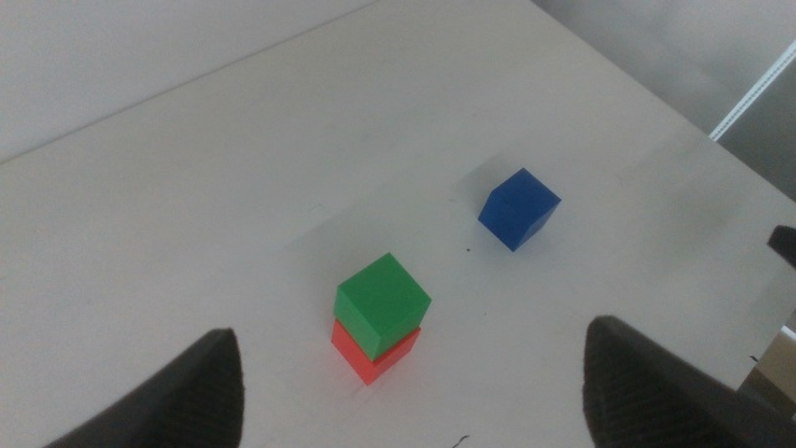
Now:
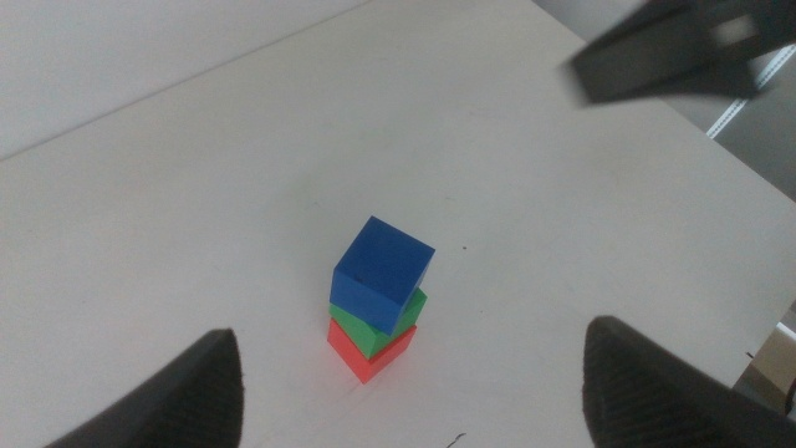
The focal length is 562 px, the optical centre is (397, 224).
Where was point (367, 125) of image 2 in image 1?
[370, 126]
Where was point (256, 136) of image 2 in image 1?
[260, 137]
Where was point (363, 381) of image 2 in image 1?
[367, 383]
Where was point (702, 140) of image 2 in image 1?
[705, 142]
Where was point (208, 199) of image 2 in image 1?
[212, 200]
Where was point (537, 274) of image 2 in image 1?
[541, 276]
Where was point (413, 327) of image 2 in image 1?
[417, 329]
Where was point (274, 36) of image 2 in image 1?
[277, 37]
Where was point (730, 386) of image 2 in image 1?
[734, 388]
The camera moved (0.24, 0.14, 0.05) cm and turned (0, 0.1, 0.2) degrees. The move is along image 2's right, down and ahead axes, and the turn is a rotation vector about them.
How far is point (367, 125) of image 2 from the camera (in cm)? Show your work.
Match in image 1: (370, 126)
Lens distortion: small
Without the rotation = (370, 126) rotated by (0, -0.1, -0.2) degrees = (369, 126)
Disparity in x = 369 - 367 = 2 px, too small to triangulate
Depth by eye ~ 67.5 cm
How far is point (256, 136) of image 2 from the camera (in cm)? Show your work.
Match in image 1: (260, 137)
Lens distortion: small
Without the rotation = (260, 137) rotated by (0, -0.1, -0.2) degrees = (259, 137)
Disparity in x = 259 - 256 = 3 px, too small to triangulate
Depth by eye ~ 63.7 cm
